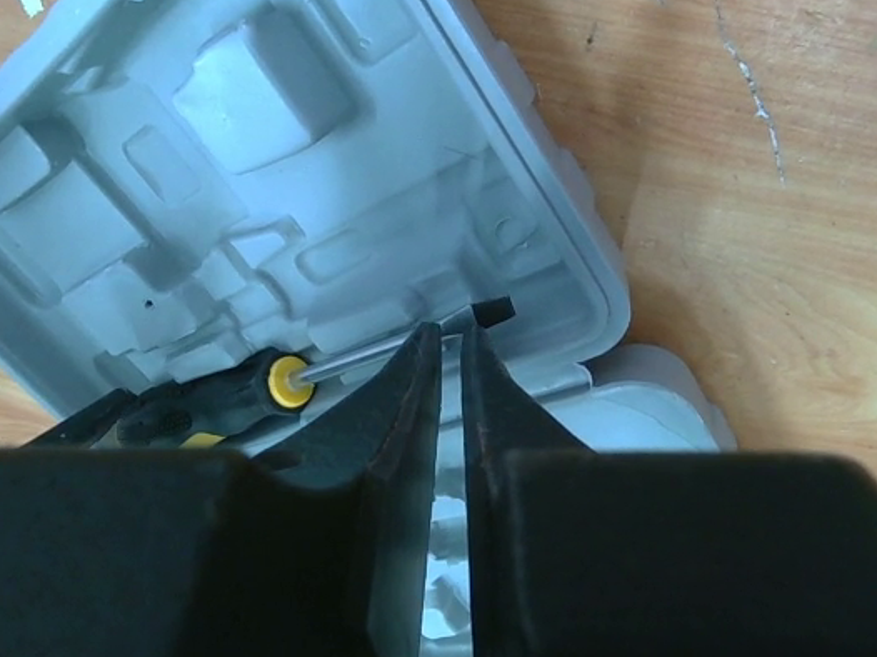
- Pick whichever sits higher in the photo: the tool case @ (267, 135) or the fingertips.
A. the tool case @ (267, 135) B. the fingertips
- A. the tool case @ (267, 135)
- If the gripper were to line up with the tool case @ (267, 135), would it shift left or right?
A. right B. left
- B. left
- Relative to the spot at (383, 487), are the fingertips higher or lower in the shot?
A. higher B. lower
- A. higher
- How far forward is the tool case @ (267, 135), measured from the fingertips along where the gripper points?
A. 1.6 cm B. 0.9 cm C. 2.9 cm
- C. 2.9 cm
